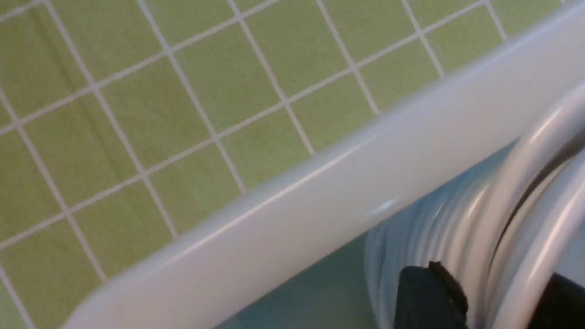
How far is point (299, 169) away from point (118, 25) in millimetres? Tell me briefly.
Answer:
Roughly 177 mm.
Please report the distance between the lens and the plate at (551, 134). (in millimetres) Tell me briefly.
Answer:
Estimated at 119 mm.
